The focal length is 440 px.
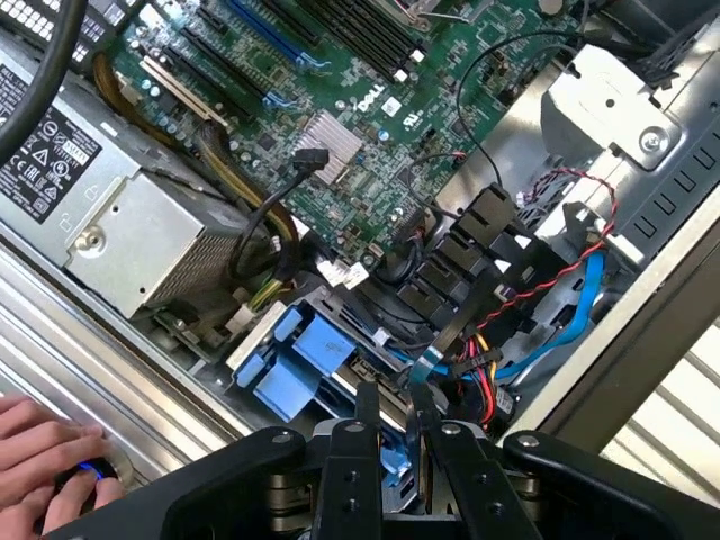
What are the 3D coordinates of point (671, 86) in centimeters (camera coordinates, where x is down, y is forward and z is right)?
(-11.9, 27.7, 19.7)

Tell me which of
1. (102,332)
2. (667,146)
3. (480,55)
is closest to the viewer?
(667,146)

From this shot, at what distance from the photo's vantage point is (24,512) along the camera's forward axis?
0.982 ft

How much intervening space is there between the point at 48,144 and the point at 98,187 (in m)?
0.033

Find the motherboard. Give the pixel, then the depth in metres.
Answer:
(339, 125), 0.355 metres

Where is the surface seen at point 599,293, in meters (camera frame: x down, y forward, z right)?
(0.010, 0.234, 0.127)

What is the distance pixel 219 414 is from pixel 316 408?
78 millimetres

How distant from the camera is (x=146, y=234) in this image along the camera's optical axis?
0.728ft

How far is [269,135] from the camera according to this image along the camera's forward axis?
36.6 cm

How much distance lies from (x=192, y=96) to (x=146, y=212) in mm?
174

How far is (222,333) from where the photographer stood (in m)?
0.253

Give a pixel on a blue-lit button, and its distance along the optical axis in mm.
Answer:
(96,470), 375 mm

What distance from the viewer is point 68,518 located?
30.5 cm

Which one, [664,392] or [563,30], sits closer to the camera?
[563,30]

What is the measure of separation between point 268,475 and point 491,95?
0.356 meters

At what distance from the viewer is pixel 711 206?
0.709 feet

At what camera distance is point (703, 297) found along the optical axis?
0.217 metres

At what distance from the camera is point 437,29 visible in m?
0.363

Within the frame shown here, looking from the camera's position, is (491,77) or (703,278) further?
(491,77)
